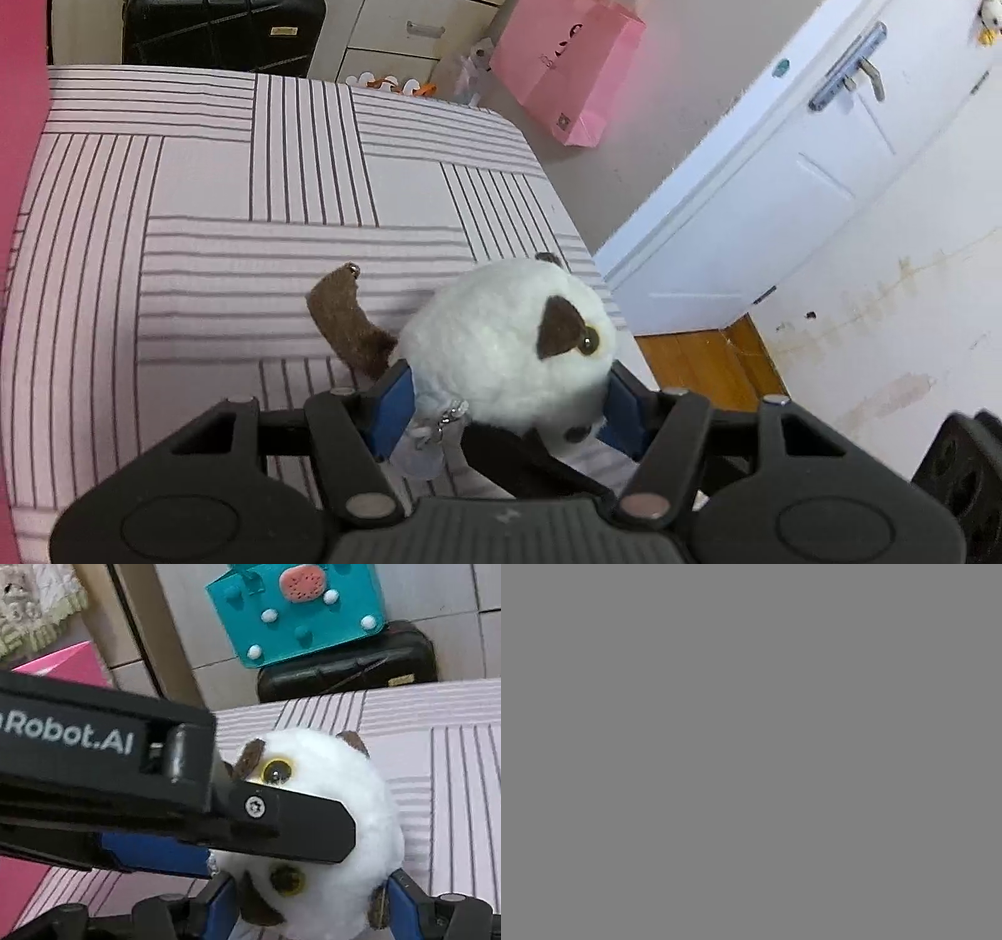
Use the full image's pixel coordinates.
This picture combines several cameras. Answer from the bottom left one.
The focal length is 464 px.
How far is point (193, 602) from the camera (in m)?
1.010
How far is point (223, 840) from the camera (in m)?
0.096
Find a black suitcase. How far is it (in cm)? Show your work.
Pixel: (345, 665)
Edges: (259, 670), (433, 648)
Apparent size = sqrt((433 - 259)^2 + (670 - 648)^2) = 175 px
Actual size ≈ 34.3 cm
Depth = focal length * actual size / apparent size = 464 * 34.3 / 175 = 90.9 cm
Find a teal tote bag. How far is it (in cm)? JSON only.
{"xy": [297, 594], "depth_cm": 78.8}
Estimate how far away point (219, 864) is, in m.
0.137
